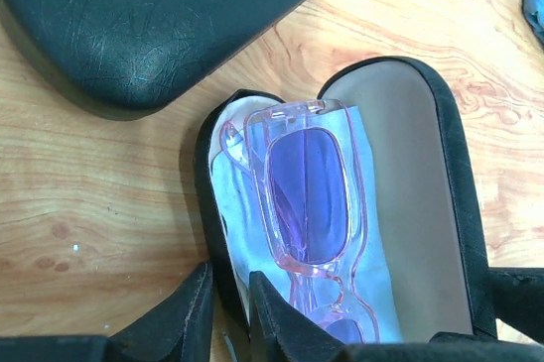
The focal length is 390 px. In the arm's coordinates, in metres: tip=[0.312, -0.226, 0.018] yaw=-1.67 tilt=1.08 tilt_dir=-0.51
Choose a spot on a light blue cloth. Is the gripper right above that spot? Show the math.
Light blue cloth: pixel (236, 197)
Going straight down, the gripper lands at: (217, 275)
Gap right in the picture ≈ -0.008 m (as if seen from straight overhead; perspective puts the point's pixel right of the landing spot)
Gap up in the picture ≈ 0.028 m
Picture right, in the arm's axes = (cos(yaw), sin(yaw)) = (cos(-1.67), sin(-1.67)) = (-0.099, -0.995)
Picture up, in the arm's axes = (-sin(yaw), cos(yaw)) = (0.995, -0.099)
Move = gap right · picture right + gap up · picture up = -0.008 · (-0.099, -0.995) + 0.028 · (0.995, -0.099) = (0.029, 0.005) m
Target = tip + move = (0.312, -0.226) + (0.029, 0.005) = (0.341, -0.221) m
Length of the move = √(0.029² + 0.005²) = 0.029 m
Lined up (within 0.02 m)? 0.029 ≥ 0.02, so no
